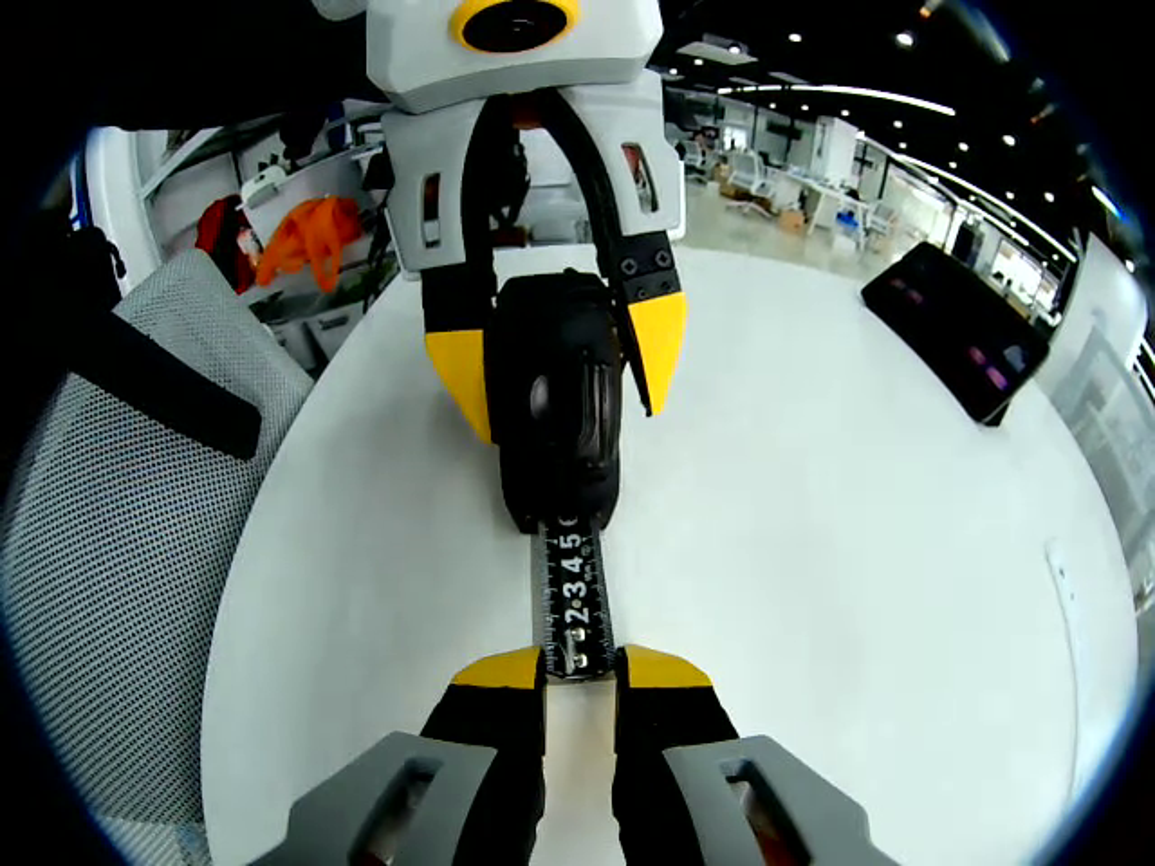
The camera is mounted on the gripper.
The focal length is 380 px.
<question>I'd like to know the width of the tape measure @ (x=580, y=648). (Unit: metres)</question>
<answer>About 0.023 m</answer>
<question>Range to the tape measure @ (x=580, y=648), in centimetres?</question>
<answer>About 11.6 cm</answer>
